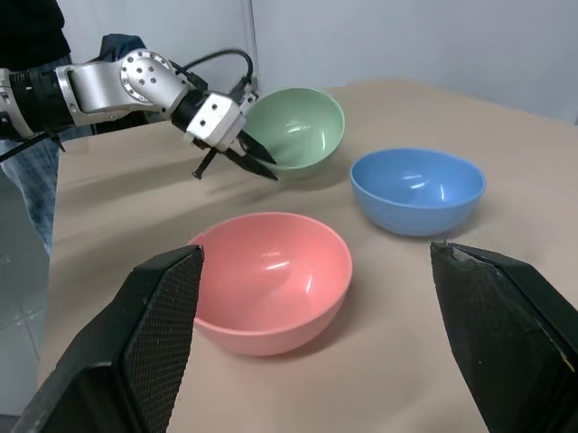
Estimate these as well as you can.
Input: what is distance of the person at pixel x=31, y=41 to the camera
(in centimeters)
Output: about 79.7 centimeters
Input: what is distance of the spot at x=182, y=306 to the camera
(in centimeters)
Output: about 8.4 centimeters
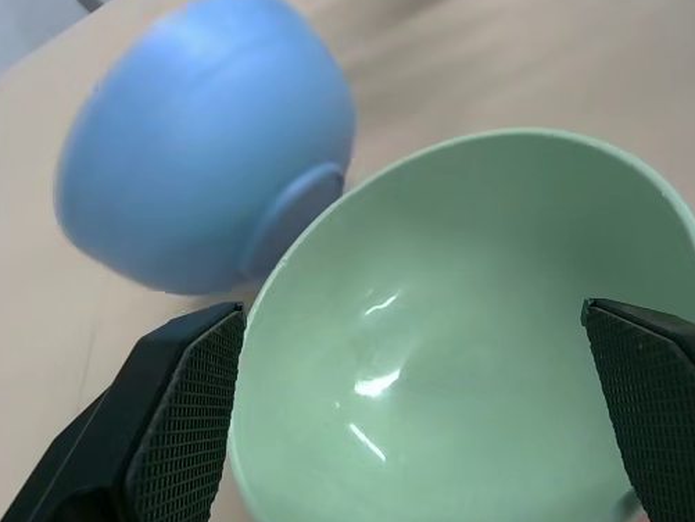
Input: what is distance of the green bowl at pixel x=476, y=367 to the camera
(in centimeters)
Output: about 18.5 centimeters
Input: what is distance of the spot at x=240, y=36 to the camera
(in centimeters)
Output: about 19.4 centimeters
